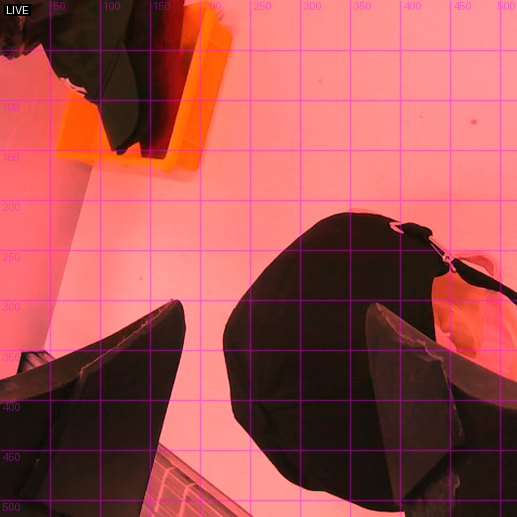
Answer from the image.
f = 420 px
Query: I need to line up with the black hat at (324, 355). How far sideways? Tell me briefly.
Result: Roughly 2.2 centimeters right.
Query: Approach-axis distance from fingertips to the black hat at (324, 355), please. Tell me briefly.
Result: 1.0 centimeters or so.
